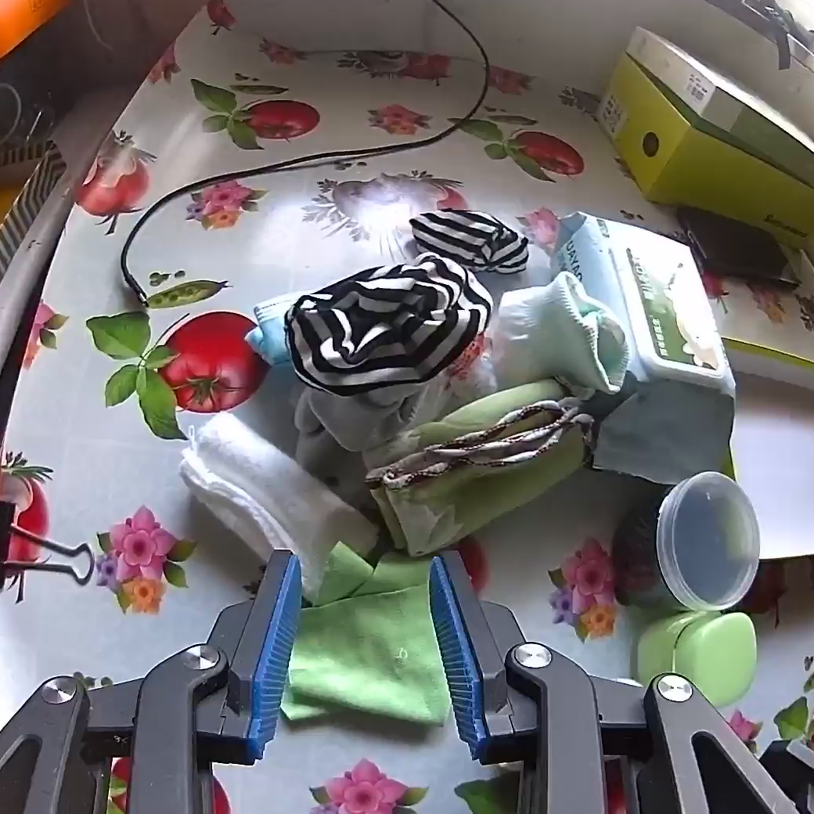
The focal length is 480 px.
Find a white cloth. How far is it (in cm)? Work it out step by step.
Pixel: (244, 480)
Endpoints: (243, 540), (300, 468)
Span in pixels = sqrt((300 - 243)^2 + (540 - 468)^2) = 92 px
Real span: about 4.4 cm
Depth = focal length * real span / span in pixels = 480 * 4.4 / 92 = 23.0 cm
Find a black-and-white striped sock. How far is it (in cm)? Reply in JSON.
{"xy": [474, 241], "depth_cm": 27.7}
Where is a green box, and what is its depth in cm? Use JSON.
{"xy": [678, 163], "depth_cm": 30.2}
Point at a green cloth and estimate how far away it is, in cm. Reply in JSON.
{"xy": [365, 647], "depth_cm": 21.6}
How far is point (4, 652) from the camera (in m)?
0.205
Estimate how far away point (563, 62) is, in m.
0.372
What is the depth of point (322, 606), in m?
0.215
